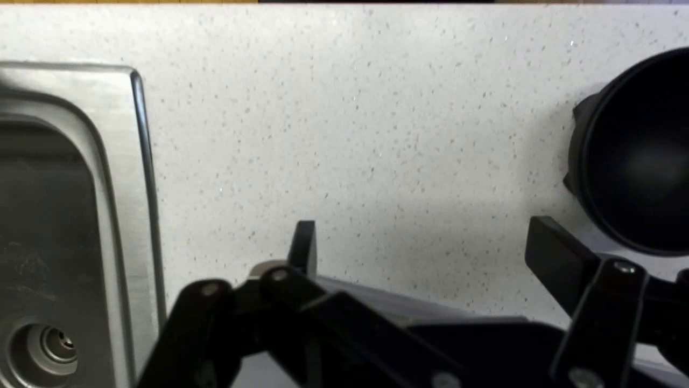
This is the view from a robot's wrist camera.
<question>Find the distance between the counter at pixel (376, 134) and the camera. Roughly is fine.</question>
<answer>~294 mm</answer>
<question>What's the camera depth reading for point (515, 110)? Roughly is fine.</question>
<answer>~289 mm</answer>
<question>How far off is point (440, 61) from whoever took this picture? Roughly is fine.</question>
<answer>~284 mm</answer>
